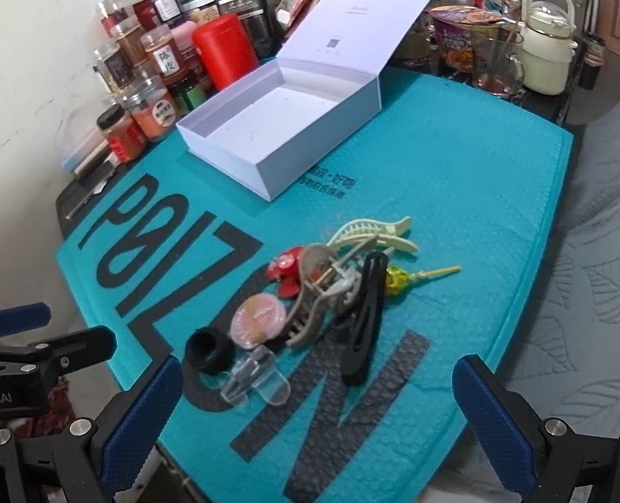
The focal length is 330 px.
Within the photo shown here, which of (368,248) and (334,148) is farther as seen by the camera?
(334,148)

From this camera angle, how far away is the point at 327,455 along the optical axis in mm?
216

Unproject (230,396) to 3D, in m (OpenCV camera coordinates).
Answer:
(-0.068, 0.123, 0.254)

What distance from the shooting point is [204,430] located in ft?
0.809

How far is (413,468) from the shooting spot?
7.60 inches

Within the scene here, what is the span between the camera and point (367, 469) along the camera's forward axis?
0.662 feet

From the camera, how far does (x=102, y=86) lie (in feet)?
1.840

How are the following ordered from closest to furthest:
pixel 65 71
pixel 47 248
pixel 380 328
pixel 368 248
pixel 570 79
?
pixel 380 328, pixel 368 248, pixel 570 79, pixel 65 71, pixel 47 248

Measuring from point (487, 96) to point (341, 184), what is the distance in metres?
0.274

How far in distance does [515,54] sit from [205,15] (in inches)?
23.58

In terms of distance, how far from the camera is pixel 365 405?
0.773 ft

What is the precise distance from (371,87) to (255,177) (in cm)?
20.5

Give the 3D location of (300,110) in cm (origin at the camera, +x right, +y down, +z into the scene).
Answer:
(-1.5, -22.2, 48.4)

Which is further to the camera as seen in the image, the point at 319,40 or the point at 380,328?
the point at 319,40

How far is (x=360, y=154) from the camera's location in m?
0.396

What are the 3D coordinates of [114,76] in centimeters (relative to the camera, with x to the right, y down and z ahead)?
(-37.5, -33.7, 48.0)

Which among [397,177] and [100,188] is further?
[100,188]

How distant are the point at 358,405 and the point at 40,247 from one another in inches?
32.27

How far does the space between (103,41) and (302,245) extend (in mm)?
660

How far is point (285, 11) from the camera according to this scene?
54.6cm

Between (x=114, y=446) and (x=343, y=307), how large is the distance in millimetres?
231

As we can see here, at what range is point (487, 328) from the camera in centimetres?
24.2

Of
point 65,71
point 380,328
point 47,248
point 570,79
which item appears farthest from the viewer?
point 47,248
